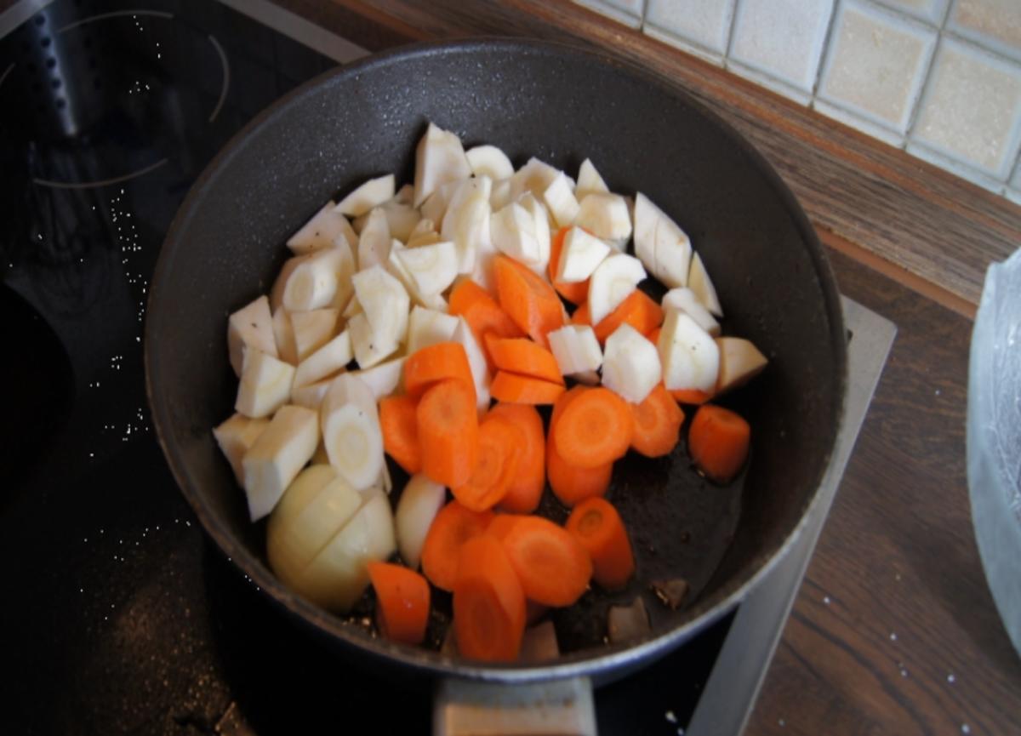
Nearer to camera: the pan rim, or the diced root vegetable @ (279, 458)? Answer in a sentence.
The pan rim is in front.

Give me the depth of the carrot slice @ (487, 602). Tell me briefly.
Close to 554 mm.

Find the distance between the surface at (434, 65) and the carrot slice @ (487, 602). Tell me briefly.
Looks like 261 mm.

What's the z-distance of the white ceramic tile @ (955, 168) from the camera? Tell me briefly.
660 mm from the camera.

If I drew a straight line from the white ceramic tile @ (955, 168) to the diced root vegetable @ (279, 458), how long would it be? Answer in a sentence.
The distance is about 326 mm.

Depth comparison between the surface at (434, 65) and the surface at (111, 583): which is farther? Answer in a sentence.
The surface at (434, 65), it's more distant.

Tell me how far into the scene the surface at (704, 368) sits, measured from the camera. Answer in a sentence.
The surface at (704, 368) sits about 641 mm away.

